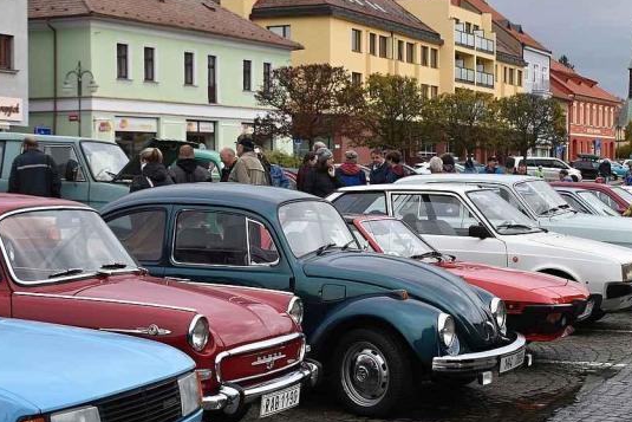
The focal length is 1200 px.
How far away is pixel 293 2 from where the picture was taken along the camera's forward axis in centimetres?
6589

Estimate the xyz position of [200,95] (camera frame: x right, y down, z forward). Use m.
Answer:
(-5.16, -5.16, 54.08)

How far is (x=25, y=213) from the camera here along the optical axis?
316 inches

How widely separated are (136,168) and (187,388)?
50.5ft

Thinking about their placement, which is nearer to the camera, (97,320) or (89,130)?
(97,320)

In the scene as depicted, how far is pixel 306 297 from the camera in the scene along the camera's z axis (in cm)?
928

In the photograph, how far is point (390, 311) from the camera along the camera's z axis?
9.01 m

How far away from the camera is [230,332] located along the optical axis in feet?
25.0

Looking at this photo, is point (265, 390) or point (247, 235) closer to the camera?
point (265, 390)

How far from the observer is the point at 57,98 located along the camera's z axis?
48.9m

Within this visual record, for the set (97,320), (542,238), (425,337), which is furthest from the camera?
(542,238)

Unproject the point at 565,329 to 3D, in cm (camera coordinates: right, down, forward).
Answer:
(234, 111, 1117)

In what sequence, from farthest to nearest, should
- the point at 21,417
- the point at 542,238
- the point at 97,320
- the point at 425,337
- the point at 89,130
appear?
1. the point at 89,130
2. the point at 542,238
3. the point at 425,337
4. the point at 97,320
5. the point at 21,417

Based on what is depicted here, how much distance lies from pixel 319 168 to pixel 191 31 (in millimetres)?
36124

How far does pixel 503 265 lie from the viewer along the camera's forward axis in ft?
44.6

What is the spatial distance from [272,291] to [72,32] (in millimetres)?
41536

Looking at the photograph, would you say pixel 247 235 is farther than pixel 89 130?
No

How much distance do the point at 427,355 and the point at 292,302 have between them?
1143 millimetres

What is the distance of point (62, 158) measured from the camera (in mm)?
21739

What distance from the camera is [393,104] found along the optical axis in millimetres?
57595

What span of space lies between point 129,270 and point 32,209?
769 millimetres

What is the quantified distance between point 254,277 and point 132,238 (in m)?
1.12

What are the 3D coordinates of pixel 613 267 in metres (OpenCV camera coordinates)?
(3.44, 0.65, 13.74)
